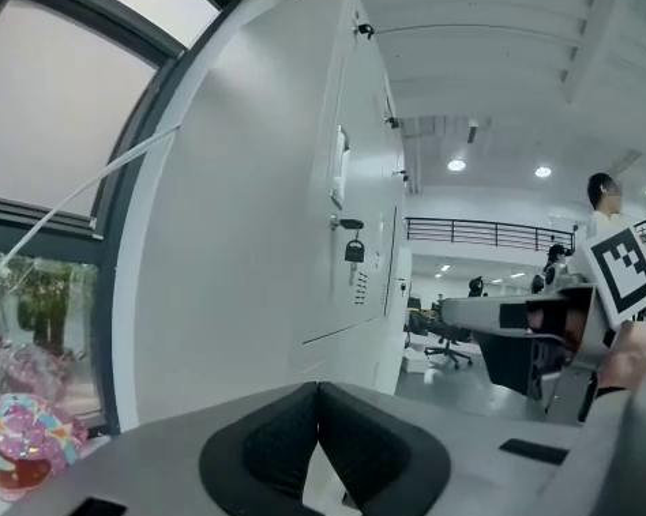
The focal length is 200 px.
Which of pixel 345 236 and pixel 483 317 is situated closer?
pixel 483 317

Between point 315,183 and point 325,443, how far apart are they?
219mm

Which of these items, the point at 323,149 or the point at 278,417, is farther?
the point at 323,149

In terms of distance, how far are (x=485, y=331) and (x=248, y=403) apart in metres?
0.175

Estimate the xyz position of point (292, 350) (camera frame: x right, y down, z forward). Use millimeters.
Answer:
(-30, 90, 185)

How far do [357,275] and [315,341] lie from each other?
0.560 ft

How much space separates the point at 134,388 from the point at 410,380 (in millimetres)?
2311

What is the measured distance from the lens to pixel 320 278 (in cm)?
23.7

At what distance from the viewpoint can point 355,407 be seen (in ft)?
0.238

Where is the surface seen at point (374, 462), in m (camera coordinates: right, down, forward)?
(0.021, 0.077, 0.055)

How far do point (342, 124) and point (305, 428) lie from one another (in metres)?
0.334

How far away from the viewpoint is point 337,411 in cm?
8.1

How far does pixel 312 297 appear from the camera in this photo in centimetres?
22.1

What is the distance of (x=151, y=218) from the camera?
37.7 centimetres

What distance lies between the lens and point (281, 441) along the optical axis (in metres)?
0.064

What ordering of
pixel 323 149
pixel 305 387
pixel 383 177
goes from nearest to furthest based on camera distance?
pixel 305 387 < pixel 323 149 < pixel 383 177

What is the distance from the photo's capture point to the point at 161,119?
0.571 meters

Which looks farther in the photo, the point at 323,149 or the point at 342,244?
the point at 342,244

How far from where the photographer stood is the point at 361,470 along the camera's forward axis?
2.32 inches

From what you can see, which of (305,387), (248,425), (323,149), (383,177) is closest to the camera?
(248,425)

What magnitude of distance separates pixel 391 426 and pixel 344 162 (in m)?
0.296

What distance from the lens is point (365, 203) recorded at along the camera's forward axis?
1.299 ft

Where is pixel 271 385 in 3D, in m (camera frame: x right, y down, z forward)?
(-0.049, 0.123, 0.172)
